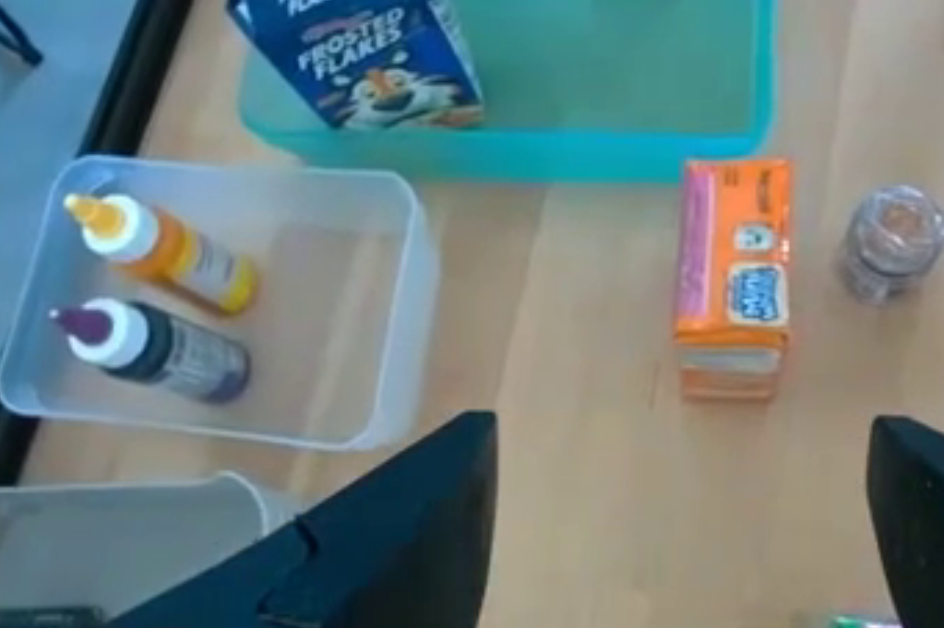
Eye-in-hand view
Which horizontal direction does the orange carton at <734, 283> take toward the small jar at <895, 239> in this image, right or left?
right
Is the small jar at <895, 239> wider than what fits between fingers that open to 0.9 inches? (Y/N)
Y
